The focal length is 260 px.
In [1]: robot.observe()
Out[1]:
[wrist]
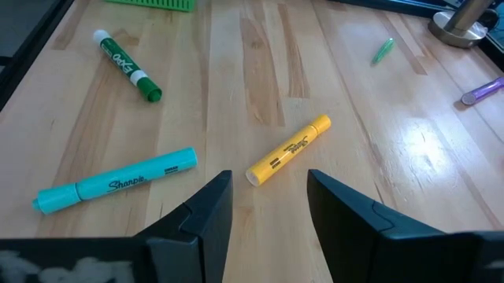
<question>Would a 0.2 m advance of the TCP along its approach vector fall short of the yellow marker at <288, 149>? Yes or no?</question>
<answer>No.</answer>
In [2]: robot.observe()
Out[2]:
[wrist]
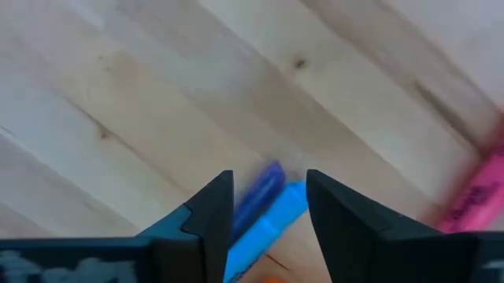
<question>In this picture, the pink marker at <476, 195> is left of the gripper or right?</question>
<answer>Right.</answer>
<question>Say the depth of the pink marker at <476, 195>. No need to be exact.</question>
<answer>0.15 m.</answer>
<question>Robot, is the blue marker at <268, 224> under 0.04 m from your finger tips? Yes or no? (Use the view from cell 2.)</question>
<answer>No.</answer>
